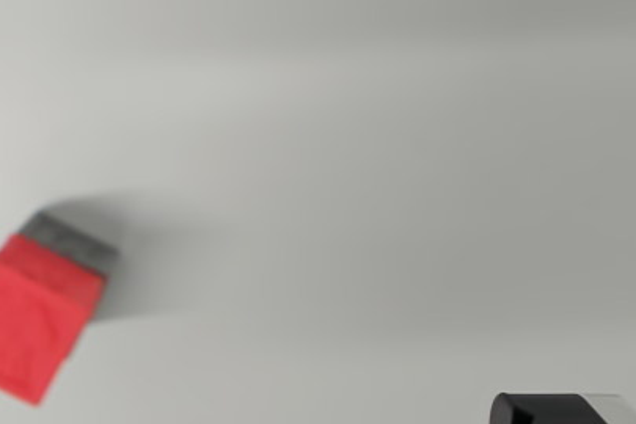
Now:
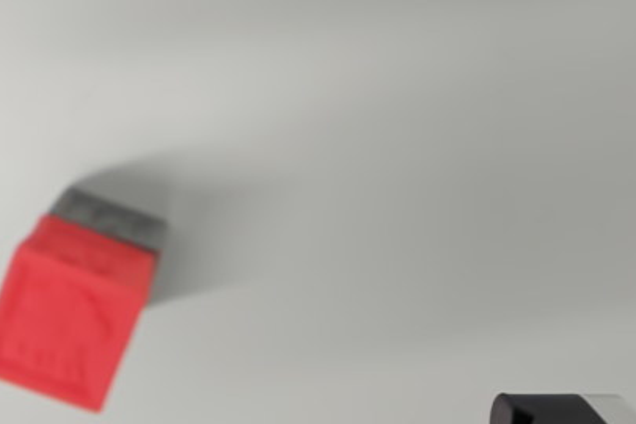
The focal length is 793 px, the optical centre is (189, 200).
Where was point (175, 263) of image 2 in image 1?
[122, 287]
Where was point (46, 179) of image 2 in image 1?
[19, 202]
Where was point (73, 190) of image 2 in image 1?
[41, 214]
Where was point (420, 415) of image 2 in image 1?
out of view
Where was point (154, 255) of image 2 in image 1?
[103, 278]
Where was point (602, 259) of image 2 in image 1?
[484, 326]
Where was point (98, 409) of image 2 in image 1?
[37, 403]
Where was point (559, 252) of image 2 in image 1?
[449, 315]
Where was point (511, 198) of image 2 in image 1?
[413, 265]
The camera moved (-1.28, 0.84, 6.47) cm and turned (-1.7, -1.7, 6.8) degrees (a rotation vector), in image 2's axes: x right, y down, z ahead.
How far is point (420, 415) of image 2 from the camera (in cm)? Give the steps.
In image 1: out of view, so can't triangulate
Estimated depth ≈ 42.7 cm
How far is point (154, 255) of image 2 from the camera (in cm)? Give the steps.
In image 1: (103, 278)
Lens distortion: small
Without the rotation = (103, 278) rotated by (1.7, 1.7, -6.8) degrees = (135, 262)
Shift in x = 135 − 154 = -19 px
Pixels from centre = 135 − 189 = -54 px
Depth = (focal length × move right − pixels from centre × move ahead) ÷ shift = (793 × (-1.28) − (-54) × 6.47) ÷ (-19) = (-1015.04 − (-349.38)) ÷ (-19) = -665.66 ÷ (-19) = 35.0 cm
